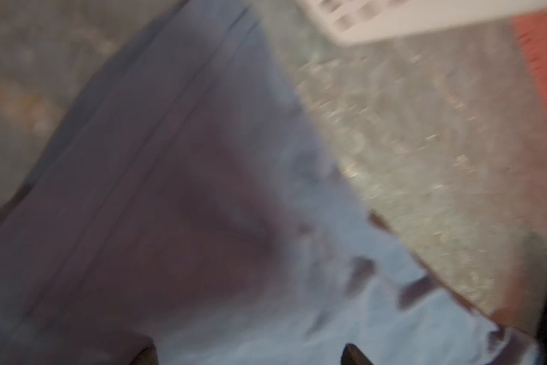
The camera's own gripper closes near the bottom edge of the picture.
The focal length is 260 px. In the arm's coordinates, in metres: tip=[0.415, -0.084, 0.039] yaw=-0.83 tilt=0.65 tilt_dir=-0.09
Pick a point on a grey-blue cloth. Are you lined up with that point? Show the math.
Grey-blue cloth: at (185, 229)
Where the gripper would land if lowered straight down: (221, 334)
Error right in the image: about -0.015 m
Error up in the image: about 0.045 m
Image right, in the arm's axes = (cos(yaw), sin(yaw)) = (cos(-0.83), sin(-0.83)) = (0.675, -0.738)
Image up, in the arm's axes = (-sin(yaw), cos(yaw)) = (0.738, 0.675)
Move = error right * image right + error up * image up = -0.015 * (0.675, -0.738) + 0.045 * (0.738, 0.675) = (0.023, 0.041) m
New position = tip + move = (0.415, -0.084) + (0.023, 0.041) = (0.438, -0.043) m
Length of the move = sqrt(0.023^2 + 0.041^2) = 0.047 m
Lined up (within 0.02 m)? 0.047 >= 0.02, so no
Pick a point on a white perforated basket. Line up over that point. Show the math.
White perforated basket: at (356, 16)
Where the gripper would land if lowered straight down: (221, 334)
Error right in the image: about 0.054 m
Error up in the image: about 0.132 m
Image right, in the arm's axes = (cos(yaw), sin(yaw)) = (cos(-0.83), sin(-0.83)) = (0.675, -0.738)
Image up, in the arm's axes = (-sin(yaw), cos(yaw)) = (0.738, 0.675)
Move = error right * image right + error up * image up = 0.054 * (0.675, -0.738) + 0.132 * (0.738, 0.675) = (0.134, 0.049) m
New position = tip + move = (0.415, -0.084) + (0.134, 0.049) = (0.549, -0.035) m
Length of the move = sqrt(0.134^2 + 0.049^2) = 0.143 m
Lined up before the move (within 0.02 m)? 0.143 >= 0.02, so no
